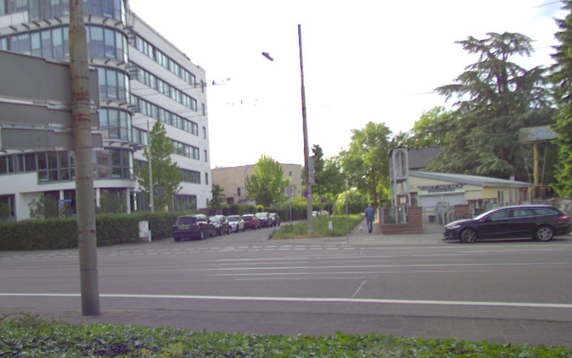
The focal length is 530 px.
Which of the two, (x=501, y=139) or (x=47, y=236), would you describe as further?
(x=501, y=139)

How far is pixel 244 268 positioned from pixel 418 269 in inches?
200

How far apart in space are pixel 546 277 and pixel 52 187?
1404 inches

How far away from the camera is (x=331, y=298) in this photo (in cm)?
1061

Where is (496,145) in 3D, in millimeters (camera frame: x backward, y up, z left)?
(-73113, 3872, -25981)

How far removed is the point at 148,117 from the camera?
54121mm

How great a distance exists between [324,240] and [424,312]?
20.4m

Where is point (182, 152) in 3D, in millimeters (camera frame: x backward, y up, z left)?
(-64062, 3099, 12642)

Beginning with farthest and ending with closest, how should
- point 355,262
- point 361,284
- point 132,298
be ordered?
point 355,262 → point 361,284 → point 132,298

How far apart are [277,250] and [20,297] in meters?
13.4

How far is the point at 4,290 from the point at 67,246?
17737mm

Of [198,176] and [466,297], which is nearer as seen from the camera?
[466,297]

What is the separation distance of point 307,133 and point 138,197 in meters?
24.5

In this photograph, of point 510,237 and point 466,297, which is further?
point 510,237

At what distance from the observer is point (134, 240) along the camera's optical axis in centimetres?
3267

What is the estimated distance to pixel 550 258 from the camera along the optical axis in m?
15.8

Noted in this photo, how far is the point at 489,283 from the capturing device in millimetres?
11817

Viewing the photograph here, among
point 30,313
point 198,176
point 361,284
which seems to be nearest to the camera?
point 30,313

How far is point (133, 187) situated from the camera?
4259 cm

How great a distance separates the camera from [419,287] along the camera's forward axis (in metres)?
11.7

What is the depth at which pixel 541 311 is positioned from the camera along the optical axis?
9063 millimetres

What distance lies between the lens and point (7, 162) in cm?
4003

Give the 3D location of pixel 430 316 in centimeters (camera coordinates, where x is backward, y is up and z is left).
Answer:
(-822, -198, -210)
